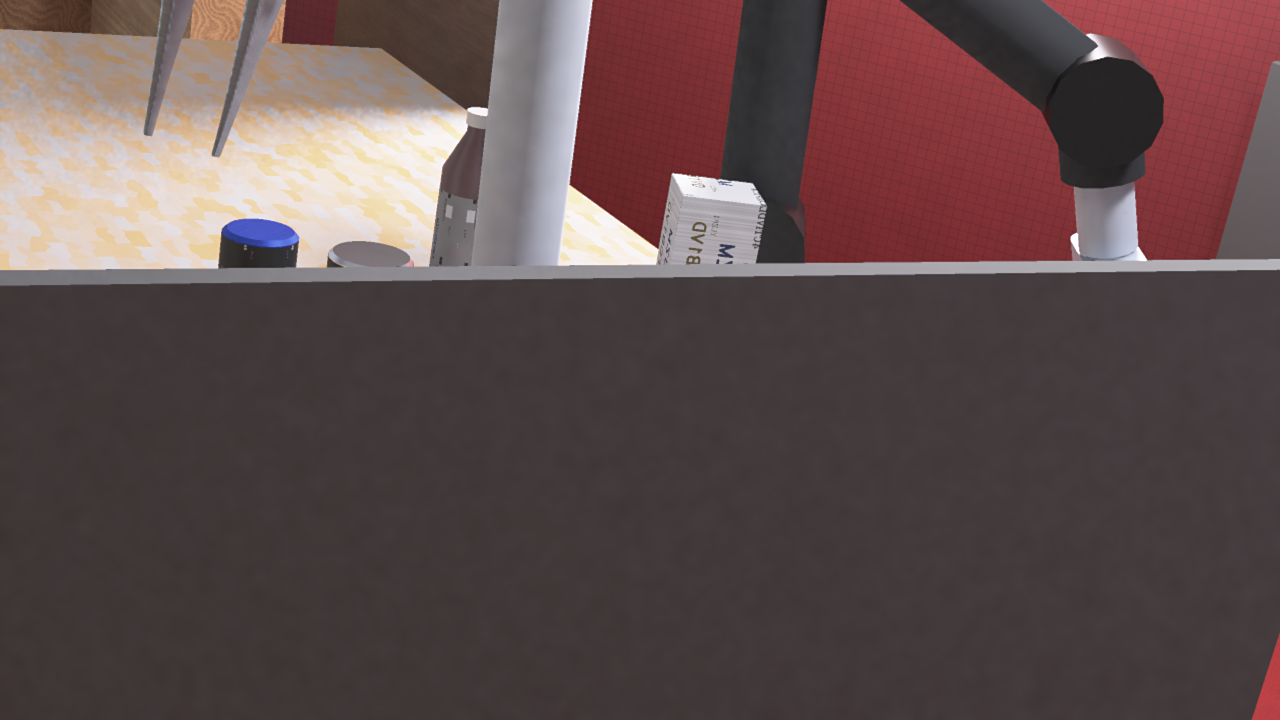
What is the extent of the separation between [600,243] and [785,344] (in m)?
1.096

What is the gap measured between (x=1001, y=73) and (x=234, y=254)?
686 millimetres

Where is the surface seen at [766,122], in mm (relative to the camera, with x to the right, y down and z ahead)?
(114, -213, 1724)

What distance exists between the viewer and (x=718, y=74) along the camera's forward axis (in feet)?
13.670

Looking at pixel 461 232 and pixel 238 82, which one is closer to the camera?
pixel 238 82

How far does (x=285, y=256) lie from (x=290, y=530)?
0.678 metres

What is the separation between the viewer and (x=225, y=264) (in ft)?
5.370

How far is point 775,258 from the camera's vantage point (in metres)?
1.750

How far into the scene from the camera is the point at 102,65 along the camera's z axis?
254.8cm

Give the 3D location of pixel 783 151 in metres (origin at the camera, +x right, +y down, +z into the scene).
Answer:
(0.130, -0.188, 1.735)

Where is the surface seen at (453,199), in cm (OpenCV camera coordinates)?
(-18.0, -15.5, 185.5)

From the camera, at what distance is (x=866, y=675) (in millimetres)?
1238

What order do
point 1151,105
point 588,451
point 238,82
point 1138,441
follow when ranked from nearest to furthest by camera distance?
point 588,451, point 238,82, point 1138,441, point 1151,105

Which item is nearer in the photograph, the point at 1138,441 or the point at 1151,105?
the point at 1138,441

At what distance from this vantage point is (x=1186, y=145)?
375.4 cm

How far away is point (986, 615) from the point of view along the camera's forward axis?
1269 mm

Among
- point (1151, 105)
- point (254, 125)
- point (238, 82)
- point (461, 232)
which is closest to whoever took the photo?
point (238, 82)

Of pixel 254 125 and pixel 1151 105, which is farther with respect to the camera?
pixel 254 125

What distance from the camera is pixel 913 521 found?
1203 mm

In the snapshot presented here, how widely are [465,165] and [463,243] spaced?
77 millimetres

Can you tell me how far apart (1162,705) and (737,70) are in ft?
2.229

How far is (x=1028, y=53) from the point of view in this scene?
167.0 cm

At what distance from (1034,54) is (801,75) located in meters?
0.204
